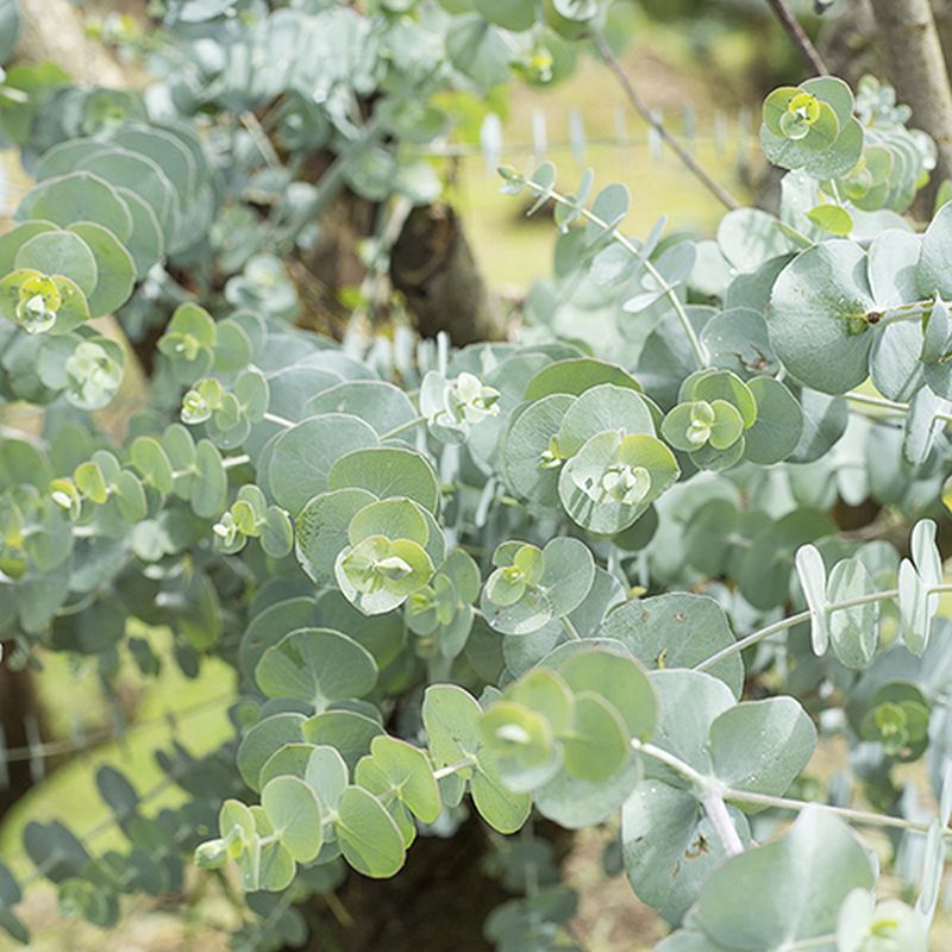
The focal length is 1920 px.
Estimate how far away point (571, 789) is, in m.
0.69
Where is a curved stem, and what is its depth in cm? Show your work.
Position in the image: (789, 624)
Edges: (694, 666), (894, 588)
Span in pixels = √((894 - 694)² + (666 - 588)²) = 215 px
Physical span ≈ 8.8 cm
Depth = focal length × physical span / span in pixels = 1920 × 8.8 / 215 = 78.6 cm
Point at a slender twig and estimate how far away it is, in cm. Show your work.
Position in the image: (838, 810)
Edges: (724, 794), (950, 832)
Span in pixels = √((950 - 724)² + (832 - 794)²) = 229 px
Physical span ≈ 8.7 cm
Depth = focal length × physical span / span in pixels = 1920 × 8.7 / 229 = 72.9 cm
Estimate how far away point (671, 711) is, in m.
0.75
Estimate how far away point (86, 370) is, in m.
1.00
